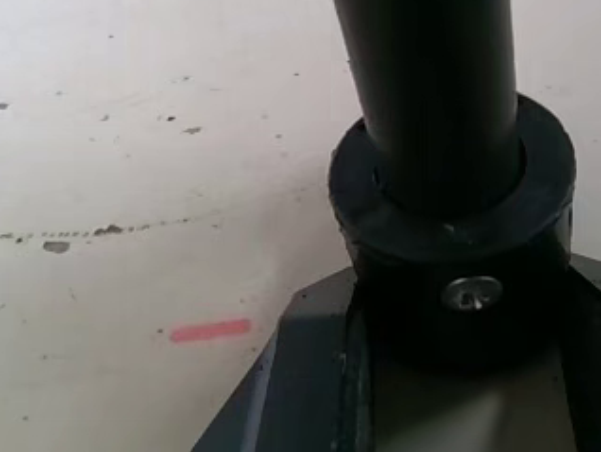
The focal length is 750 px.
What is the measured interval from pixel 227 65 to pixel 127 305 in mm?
54

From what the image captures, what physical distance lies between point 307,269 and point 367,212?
0.110ft

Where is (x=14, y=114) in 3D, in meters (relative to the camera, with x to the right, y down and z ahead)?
(-0.054, -0.021, 0.146)

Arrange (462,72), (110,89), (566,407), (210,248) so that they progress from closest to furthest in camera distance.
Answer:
(462,72)
(566,407)
(210,248)
(110,89)

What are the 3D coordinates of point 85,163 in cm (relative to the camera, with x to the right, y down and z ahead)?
(-3.7, -1.1, 13.5)

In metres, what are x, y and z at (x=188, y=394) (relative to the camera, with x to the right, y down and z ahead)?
(-0.015, 0.023, 0.104)

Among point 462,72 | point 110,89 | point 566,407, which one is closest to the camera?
point 462,72

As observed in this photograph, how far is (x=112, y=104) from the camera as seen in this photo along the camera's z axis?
143 mm

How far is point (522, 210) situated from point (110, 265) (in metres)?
0.069

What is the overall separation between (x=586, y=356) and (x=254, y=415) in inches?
1.48

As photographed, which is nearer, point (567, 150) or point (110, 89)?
point (567, 150)

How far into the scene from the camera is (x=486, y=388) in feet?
0.316

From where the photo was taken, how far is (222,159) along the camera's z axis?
13.0 centimetres

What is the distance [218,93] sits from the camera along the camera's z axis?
14.0cm

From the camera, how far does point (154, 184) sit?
5.07 inches

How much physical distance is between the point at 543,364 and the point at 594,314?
0.070 feet

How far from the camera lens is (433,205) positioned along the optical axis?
7.6 cm

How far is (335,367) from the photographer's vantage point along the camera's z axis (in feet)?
0.237

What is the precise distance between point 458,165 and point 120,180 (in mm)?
75

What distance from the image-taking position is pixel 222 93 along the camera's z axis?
0.460 feet

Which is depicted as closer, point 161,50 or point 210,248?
point 210,248

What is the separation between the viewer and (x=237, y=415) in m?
0.071
